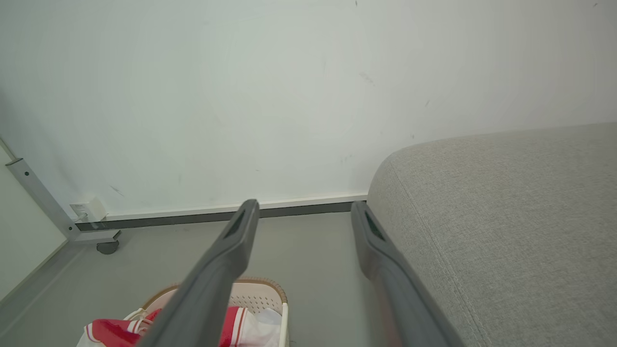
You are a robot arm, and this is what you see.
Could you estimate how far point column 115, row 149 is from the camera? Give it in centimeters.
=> That's 75.6 centimetres.
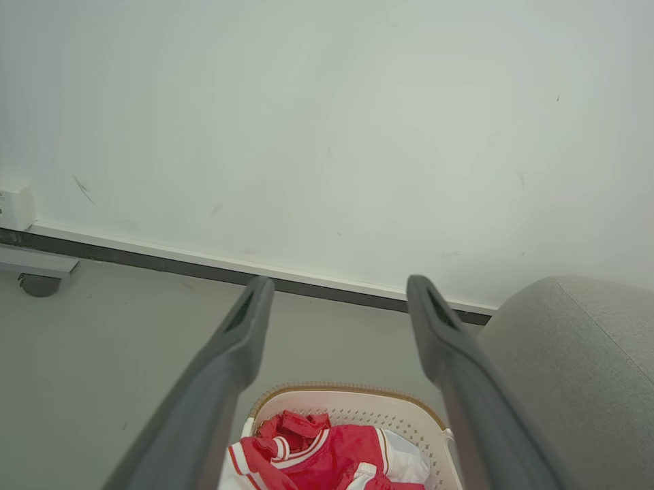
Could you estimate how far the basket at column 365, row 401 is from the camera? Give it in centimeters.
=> That's 49.8 centimetres.
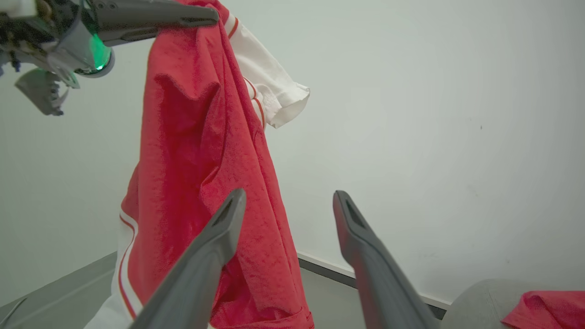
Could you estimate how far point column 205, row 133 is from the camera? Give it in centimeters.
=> That's 15.6 centimetres.
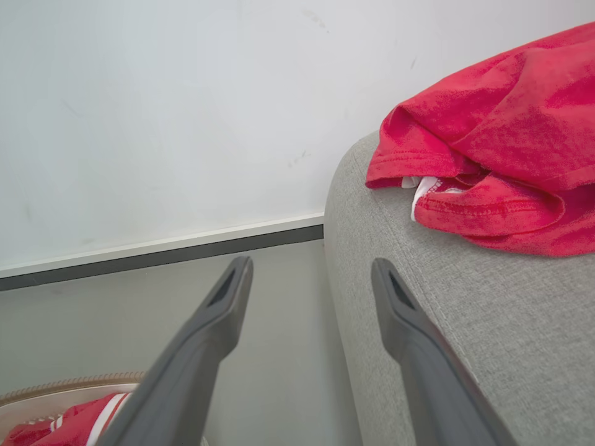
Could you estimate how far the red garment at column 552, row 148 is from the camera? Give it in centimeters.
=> That's 14.0 centimetres.
